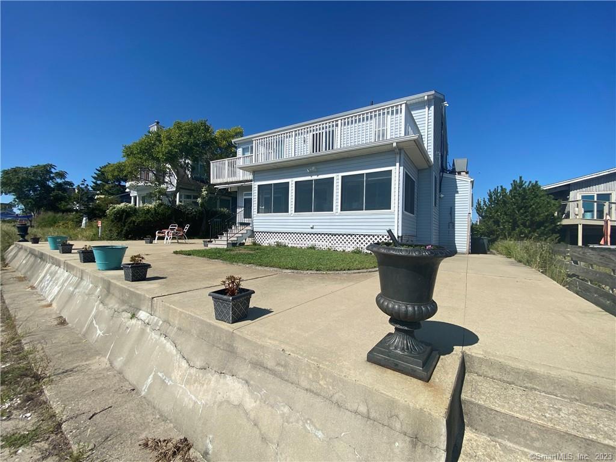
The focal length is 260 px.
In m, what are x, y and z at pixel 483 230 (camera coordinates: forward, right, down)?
(18.91, 12.75, -0.07)

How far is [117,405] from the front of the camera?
2512 mm

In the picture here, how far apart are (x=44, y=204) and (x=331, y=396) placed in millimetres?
45664

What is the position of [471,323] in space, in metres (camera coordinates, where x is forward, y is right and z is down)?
(2.97, 1.86, 1.06)

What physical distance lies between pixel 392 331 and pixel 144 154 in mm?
18861

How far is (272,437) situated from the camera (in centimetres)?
182

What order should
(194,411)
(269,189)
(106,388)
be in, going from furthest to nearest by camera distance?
(269,189) → (106,388) → (194,411)

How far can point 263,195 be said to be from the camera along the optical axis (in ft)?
41.0

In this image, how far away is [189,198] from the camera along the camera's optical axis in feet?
63.1

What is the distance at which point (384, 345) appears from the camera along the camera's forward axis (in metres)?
2.05

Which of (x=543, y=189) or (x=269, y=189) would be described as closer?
(x=269, y=189)

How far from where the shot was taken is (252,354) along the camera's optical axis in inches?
89.5

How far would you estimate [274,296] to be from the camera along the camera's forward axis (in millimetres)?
4012

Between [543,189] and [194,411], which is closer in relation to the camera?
[194,411]

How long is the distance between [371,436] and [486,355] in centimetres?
127

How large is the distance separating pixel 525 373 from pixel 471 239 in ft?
43.7

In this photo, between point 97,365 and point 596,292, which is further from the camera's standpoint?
point 596,292

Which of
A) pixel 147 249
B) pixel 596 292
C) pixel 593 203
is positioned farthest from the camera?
pixel 593 203

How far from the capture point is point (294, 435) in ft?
5.78

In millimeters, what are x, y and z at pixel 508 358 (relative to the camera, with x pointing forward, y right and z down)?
(2100, 1616, 1033)

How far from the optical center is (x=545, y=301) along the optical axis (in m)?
3.92

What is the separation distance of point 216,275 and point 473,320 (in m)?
4.52

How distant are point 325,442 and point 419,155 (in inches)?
389
